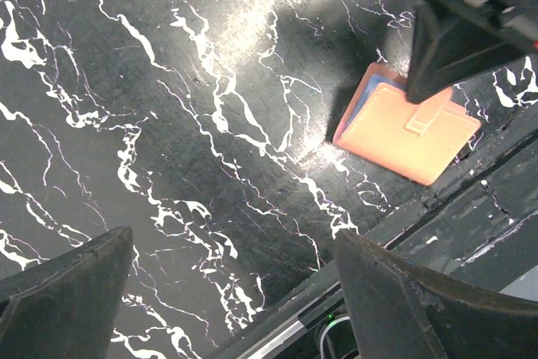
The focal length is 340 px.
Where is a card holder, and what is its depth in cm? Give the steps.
Pixel: (409, 137)
Opposite edges: (353, 98), (462, 147)
Apparent span = sqrt((462 - 353)**2 + (147 - 98)**2) = 120 px
Real span ~ 10.1 cm
Distance from the camera = focal length * real span / apparent span = 340 * 10.1 / 120 = 28.6 cm
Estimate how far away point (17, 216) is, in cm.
34.9
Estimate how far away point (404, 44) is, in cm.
31.3
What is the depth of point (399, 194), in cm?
34.8
